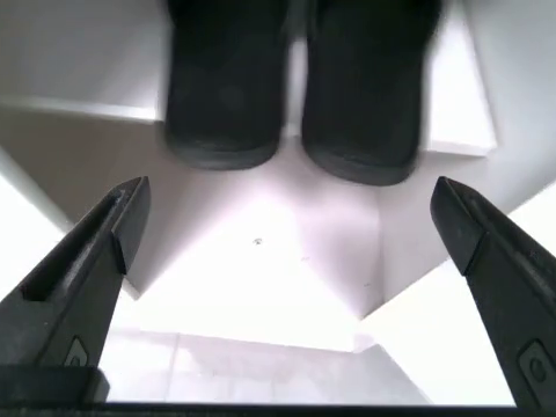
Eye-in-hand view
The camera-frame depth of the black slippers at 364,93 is 21.5 cm.
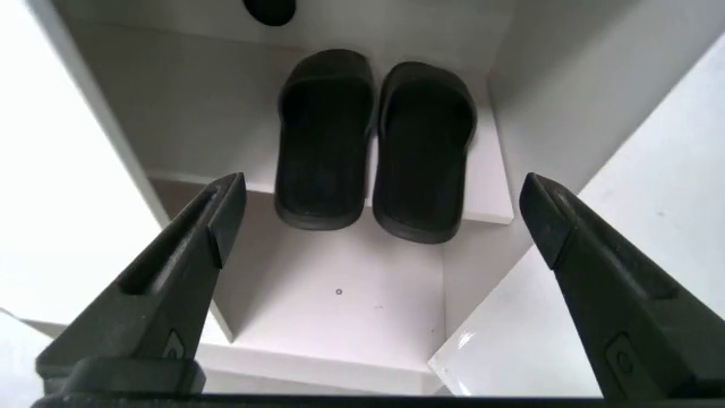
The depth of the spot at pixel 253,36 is 37.5 cm.
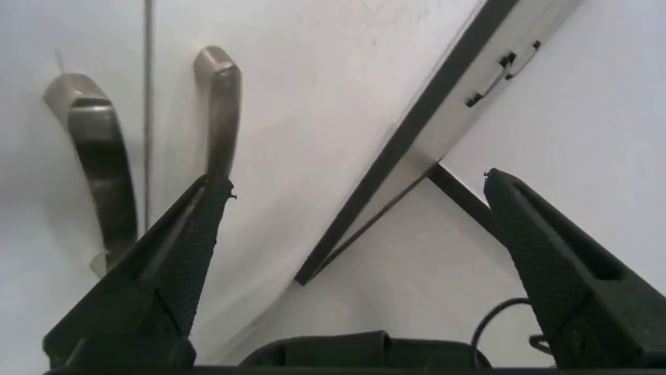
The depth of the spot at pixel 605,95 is 76.0 cm.
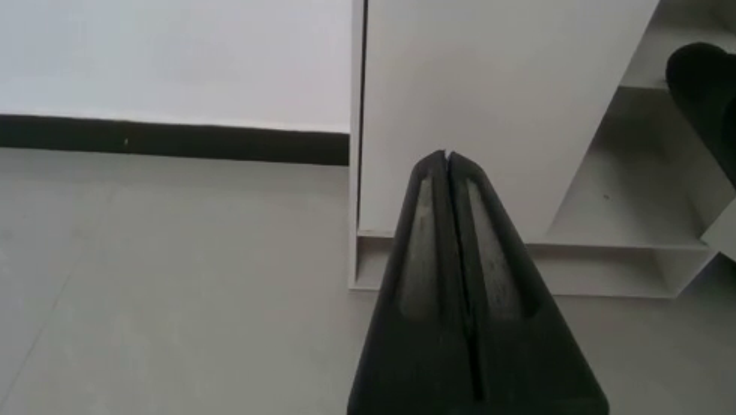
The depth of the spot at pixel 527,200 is 48.7 cm.
